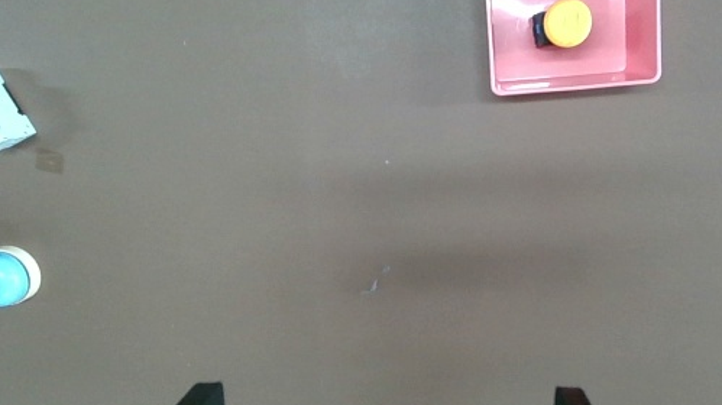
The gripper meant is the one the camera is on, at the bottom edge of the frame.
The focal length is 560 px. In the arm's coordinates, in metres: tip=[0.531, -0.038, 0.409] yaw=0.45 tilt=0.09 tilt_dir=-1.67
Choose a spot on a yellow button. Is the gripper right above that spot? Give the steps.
Yellow button: at (567, 20)
Going straight down, the gripper lands at: (435, 178)
Gap right in the picture ≈ 0.112 m
Gap up in the picture ≈ 0.144 m
Picture right, in the arm's axes = (cos(yaw), sin(yaw)) = (cos(0.45), sin(0.45)) = (0.900, 0.435)
Picture up, in the arm's axes = (-sin(yaw), cos(yaw)) = (-0.435, 0.900)
Move = gap right × picture right + gap up × picture up = 0.112 × (0.900, 0.435) + 0.144 × (-0.435, 0.900) = (0.038, 0.178) m
Goal = tip + move = (0.531, -0.038) + (0.038, 0.178) = (0.569, 0.140) m
Distance to move = √(0.038² + 0.178²) = 0.182 m
Lined up (within 0.02 m)? 0.182 ≥ 0.02, so no
